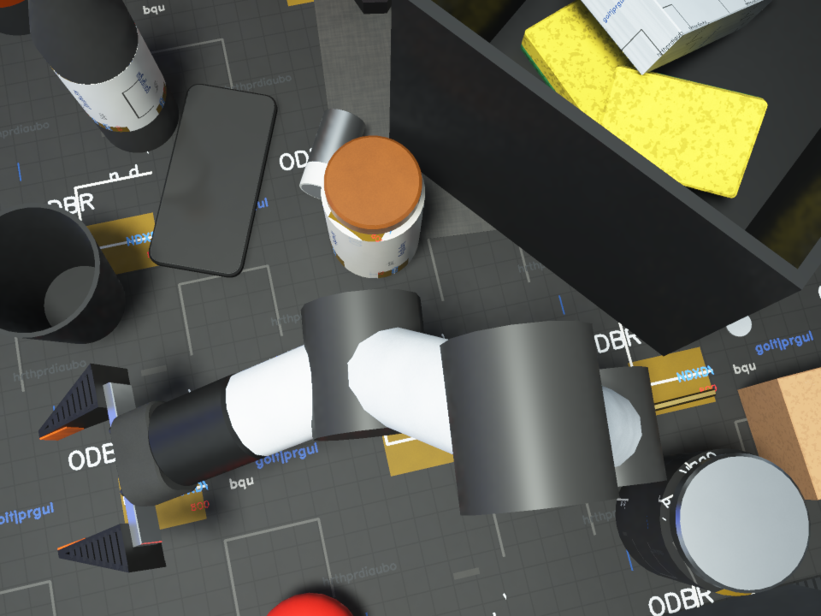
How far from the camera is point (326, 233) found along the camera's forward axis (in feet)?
2.173

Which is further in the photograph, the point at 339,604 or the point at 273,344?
the point at 273,344

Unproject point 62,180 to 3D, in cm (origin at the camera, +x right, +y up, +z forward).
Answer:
(-26.3, 9.7, 66.5)

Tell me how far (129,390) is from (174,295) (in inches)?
6.09

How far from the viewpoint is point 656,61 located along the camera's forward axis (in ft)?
1.923

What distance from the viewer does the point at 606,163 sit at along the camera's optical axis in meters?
0.463

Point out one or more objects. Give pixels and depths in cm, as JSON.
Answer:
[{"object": "sponge", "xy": [685, 127], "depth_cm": 61.0}]

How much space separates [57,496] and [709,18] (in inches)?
21.94

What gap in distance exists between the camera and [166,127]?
2.158ft

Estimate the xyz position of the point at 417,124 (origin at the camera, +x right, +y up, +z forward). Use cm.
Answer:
(0.5, 12.5, 59.8)

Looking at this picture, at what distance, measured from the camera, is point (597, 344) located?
2.137ft

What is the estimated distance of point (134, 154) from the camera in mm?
671

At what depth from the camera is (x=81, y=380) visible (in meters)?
0.496

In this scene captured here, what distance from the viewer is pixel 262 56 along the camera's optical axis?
0.690 m

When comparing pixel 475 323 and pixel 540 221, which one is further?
pixel 475 323

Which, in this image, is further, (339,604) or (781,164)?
(781,164)

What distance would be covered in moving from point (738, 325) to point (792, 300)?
4.8 centimetres

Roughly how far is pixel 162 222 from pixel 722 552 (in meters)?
0.441
